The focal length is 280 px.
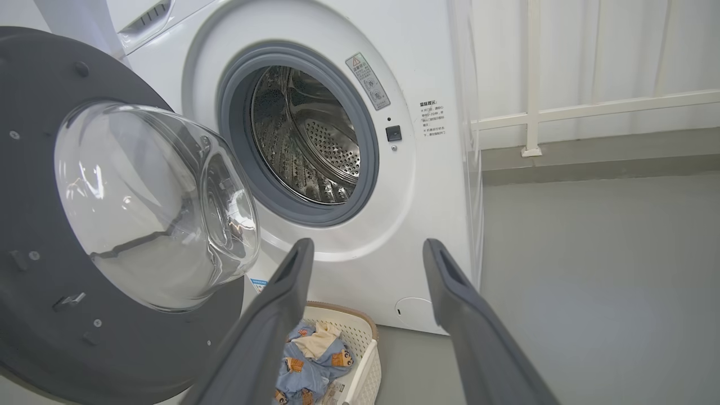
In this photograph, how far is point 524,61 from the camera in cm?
90.0

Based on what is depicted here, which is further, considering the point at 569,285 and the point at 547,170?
the point at 547,170

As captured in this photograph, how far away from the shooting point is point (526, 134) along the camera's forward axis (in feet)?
3.168

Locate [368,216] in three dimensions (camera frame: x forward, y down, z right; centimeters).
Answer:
(49.4, 2.3, 1.7)

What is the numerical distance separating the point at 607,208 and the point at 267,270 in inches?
37.46

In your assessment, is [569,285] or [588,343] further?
[569,285]

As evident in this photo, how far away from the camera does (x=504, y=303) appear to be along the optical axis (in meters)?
0.605

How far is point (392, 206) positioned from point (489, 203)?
25.22 inches

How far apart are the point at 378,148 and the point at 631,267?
0.640 m

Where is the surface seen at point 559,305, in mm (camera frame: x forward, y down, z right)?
(563, 211, 417)

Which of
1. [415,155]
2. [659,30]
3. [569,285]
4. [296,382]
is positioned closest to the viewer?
[415,155]

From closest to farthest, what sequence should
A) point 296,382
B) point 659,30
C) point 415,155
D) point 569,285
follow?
point 415,155, point 296,382, point 569,285, point 659,30

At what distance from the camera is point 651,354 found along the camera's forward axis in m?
0.434

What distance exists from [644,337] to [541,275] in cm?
20.9

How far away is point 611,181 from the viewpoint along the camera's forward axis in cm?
88.4

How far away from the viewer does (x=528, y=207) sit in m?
0.888

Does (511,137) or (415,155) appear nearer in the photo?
(415,155)

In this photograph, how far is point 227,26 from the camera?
0.410 metres

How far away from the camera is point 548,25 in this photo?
838mm

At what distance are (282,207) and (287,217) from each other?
0.070ft

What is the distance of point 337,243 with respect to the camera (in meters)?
0.561

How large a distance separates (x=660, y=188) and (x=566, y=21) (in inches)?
22.93

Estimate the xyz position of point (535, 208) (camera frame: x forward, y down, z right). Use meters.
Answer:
(0.873, 0.015, 0.564)
